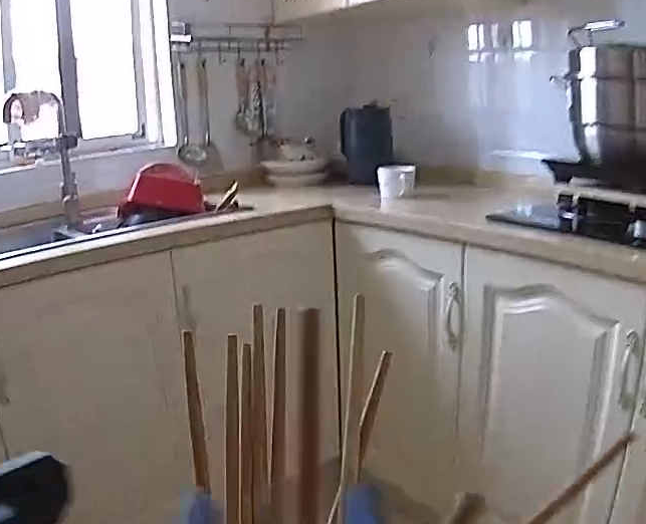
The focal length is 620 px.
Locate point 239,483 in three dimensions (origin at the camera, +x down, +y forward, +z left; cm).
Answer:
(9.1, 24.4, 3.4)

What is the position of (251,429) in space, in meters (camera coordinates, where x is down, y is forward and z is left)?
(0.069, 0.251, 0.030)

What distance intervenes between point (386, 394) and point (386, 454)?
0.576ft

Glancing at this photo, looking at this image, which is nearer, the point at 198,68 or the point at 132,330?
the point at 132,330

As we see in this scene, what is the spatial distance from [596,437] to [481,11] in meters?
1.257

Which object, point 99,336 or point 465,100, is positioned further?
point 465,100

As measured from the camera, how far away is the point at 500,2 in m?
1.574

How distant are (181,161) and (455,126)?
2.808 ft

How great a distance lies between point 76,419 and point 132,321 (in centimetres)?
23.4

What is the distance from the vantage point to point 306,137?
6.948 feet

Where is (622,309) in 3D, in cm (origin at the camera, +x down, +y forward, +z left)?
(6.6, 96.1, -50.6)

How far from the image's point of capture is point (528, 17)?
160.6 cm

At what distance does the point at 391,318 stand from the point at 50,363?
0.760 metres

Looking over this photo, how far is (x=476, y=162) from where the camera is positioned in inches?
73.67

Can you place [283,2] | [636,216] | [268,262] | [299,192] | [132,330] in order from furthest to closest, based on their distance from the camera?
[283,2]
[299,192]
[268,262]
[132,330]
[636,216]

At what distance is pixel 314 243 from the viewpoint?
4.932 ft

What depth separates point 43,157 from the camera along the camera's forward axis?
5.171ft

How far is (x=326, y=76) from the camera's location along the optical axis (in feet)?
6.982

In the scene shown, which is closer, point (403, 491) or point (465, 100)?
point (403, 491)

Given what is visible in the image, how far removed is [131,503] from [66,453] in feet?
0.713

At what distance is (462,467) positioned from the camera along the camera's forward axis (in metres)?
1.328

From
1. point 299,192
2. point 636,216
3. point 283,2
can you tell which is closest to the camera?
point 636,216

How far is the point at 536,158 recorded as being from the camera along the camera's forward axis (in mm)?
1697
